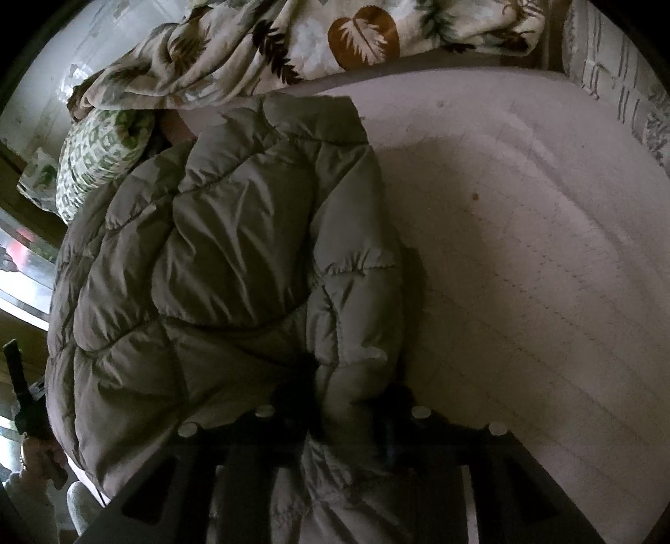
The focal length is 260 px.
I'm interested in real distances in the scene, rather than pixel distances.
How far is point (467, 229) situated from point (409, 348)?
0.319 feet

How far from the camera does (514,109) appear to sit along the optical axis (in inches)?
7.68

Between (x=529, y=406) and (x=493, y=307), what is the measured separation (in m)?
0.071

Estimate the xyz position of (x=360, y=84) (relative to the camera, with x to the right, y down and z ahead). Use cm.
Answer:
(3.4, -32.7, 30.3)

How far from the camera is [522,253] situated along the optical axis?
0.492ft

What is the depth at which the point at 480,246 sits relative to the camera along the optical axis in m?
0.163

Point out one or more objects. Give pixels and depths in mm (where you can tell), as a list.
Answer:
- jacket (210, 272): 107 mm
- leaf-print blanket (293, 46)

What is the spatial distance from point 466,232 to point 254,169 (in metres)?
0.148

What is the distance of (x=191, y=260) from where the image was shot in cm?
10.5

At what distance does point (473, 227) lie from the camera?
16.9cm

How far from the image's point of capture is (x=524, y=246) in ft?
0.495

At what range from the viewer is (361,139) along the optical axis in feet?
0.444

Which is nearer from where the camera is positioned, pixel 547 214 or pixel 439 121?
pixel 547 214

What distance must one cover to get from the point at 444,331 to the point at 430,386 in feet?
0.119

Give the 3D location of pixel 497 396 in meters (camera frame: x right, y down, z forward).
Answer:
(0.097, 0.062, 0.128)

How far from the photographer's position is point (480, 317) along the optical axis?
0.488 feet

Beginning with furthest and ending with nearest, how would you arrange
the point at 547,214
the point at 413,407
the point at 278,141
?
the point at 547,214, the point at 278,141, the point at 413,407

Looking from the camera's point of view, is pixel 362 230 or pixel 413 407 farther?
pixel 362 230
